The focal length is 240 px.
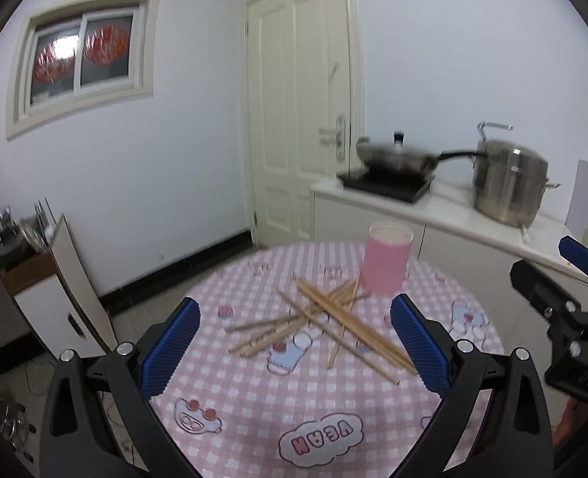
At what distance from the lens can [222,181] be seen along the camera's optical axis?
168.4 centimetres

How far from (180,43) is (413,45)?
4.564 feet

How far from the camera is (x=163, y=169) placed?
1.323 meters

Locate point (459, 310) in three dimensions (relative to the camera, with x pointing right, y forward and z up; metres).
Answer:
(0.295, 0.339, -0.131)

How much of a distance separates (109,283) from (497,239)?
192.7 cm

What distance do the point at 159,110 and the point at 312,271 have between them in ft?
4.591

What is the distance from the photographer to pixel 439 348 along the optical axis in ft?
0.229

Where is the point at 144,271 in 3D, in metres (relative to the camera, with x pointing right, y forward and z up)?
(-1.041, 1.412, -0.236)

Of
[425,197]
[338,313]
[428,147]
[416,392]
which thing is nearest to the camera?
[416,392]

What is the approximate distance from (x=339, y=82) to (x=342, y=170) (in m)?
0.476

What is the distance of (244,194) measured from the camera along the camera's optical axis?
186.9 centimetres

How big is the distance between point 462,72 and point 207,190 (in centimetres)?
168.9

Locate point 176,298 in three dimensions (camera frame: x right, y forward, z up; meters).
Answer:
(-0.772, 1.401, -0.395)

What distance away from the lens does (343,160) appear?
119.0 cm

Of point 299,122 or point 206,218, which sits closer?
point 299,122

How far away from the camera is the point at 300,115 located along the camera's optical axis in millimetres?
1260

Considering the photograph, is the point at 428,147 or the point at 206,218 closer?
the point at 428,147

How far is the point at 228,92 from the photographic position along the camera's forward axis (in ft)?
4.730

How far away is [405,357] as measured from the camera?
27.3 cm

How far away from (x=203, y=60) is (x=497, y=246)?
6.030 ft

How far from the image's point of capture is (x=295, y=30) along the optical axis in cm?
100.9

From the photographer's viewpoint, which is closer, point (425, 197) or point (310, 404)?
point (310, 404)

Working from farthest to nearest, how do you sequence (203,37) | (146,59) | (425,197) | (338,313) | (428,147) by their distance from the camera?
1. (203,37)
2. (146,59)
3. (428,147)
4. (425,197)
5. (338,313)
